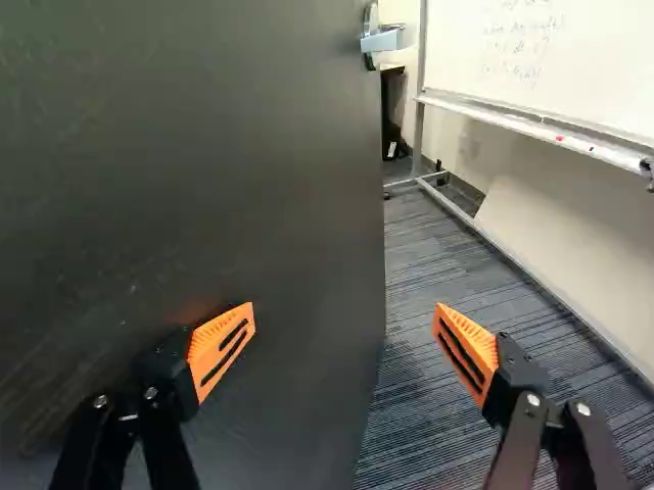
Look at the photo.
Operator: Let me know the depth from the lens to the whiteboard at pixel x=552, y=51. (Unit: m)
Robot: I'd estimate 0.747 m.
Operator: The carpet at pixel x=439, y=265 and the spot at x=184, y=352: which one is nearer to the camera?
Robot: Going with the spot at x=184, y=352.
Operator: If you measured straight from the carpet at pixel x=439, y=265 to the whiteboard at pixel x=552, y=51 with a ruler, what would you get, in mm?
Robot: Looks like 928 mm.
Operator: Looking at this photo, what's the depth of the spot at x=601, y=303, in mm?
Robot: It's about 879 mm away.
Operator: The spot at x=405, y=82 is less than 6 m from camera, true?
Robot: Yep.
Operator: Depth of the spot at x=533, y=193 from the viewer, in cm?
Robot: Close to 109.3 cm.
